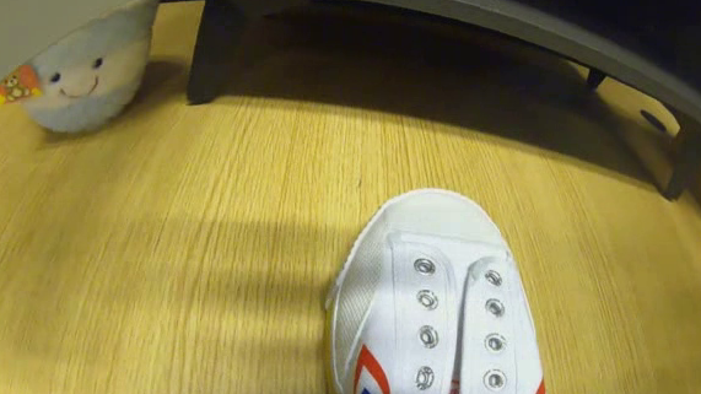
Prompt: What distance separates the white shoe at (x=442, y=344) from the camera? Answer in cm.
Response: 14.2 cm

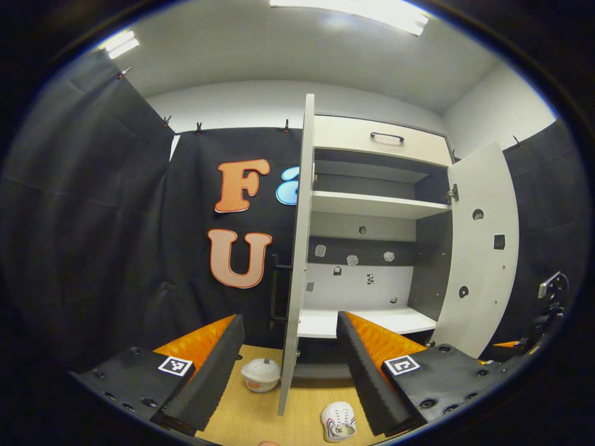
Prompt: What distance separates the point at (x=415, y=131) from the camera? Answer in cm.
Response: 58.6 cm

